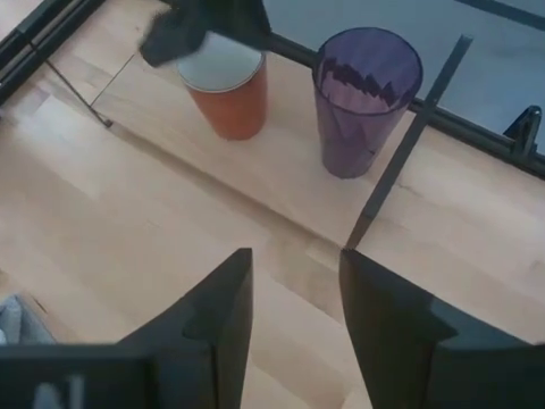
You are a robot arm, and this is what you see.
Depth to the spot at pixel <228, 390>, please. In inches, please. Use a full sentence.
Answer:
The scene depth at the spot at pixel <228, 390> is 2.7 inches.
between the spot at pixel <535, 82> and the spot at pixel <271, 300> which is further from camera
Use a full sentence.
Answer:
Of the two, the spot at pixel <535, 82> and the spot at pixel <271, 300>, the farther is the spot at pixel <535, 82>.
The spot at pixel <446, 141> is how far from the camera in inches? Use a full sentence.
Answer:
Measured from the camera, the spot at pixel <446, 141> is 19.4 inches away.
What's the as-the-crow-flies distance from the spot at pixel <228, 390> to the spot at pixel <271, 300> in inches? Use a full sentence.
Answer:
The direct distance between the spot at pixel <228, 390> and the spot at pixel <271, 300> works out to 15.1 inches.
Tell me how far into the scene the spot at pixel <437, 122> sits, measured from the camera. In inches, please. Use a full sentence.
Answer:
The z-distance from the camera to the spot at pixel <437, 122> is 19.3 inches.
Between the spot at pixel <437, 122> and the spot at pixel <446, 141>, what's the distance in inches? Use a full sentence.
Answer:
The vector from the spot at pixel <437, 122> to the spot at pixel <446, 141> has a length of 1.1 inches.
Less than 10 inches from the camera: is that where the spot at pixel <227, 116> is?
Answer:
nope
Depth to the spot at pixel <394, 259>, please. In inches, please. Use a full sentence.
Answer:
The spot at pixel <394, 259> sits 17.6 inches from the camera.
